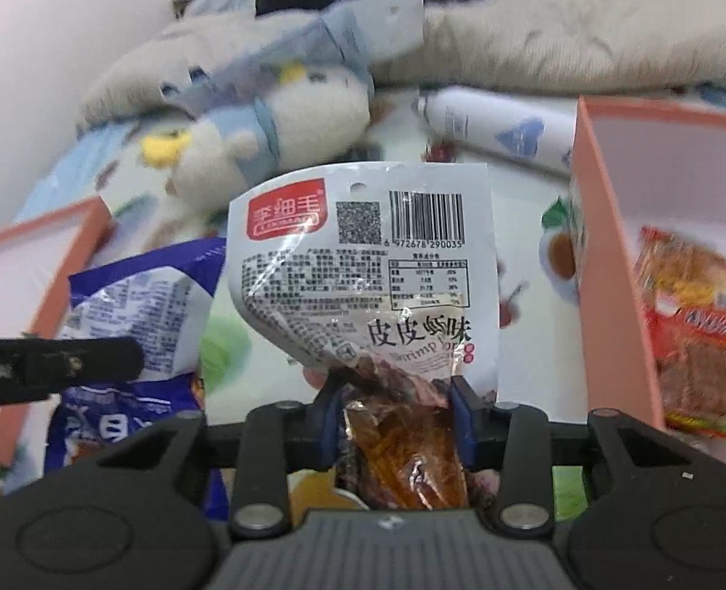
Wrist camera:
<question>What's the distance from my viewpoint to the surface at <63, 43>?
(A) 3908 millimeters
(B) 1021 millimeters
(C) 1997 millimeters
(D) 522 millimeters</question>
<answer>B</answer>
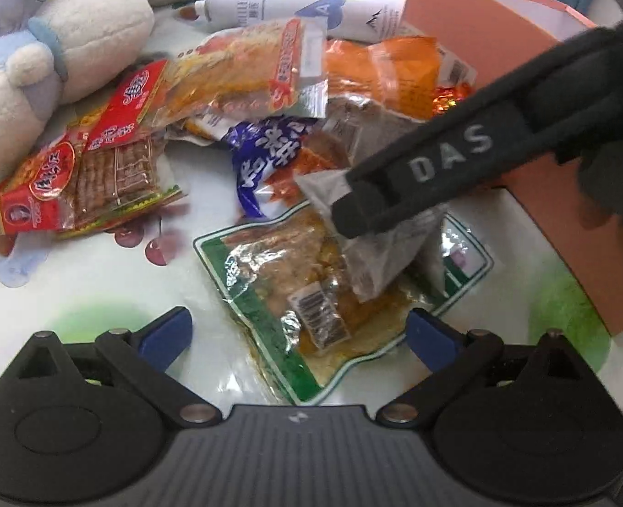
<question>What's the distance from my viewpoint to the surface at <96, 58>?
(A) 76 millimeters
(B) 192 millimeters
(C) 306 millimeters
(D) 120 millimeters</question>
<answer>B</answer>
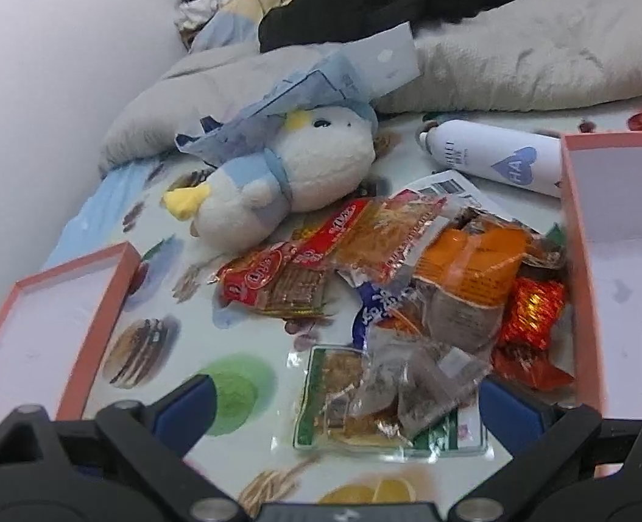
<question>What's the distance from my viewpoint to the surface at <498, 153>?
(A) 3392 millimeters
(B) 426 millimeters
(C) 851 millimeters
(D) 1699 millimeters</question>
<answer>B</answer>
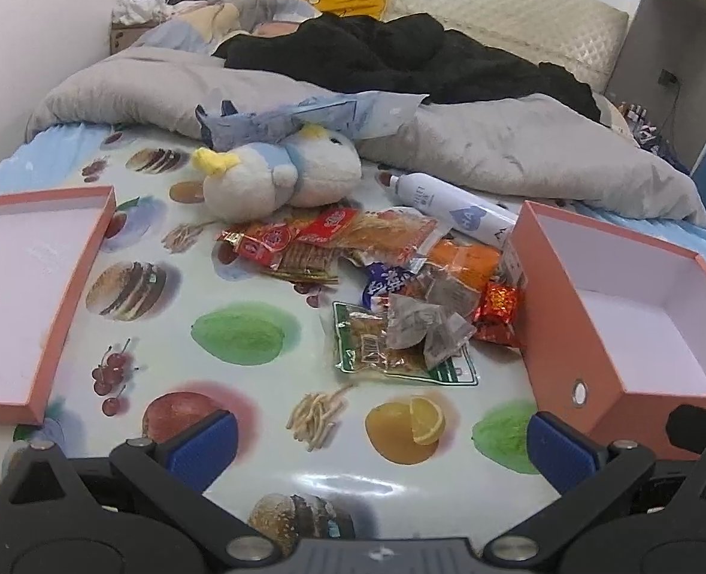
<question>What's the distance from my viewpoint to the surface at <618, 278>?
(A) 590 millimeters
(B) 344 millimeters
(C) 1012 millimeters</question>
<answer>A</answer>
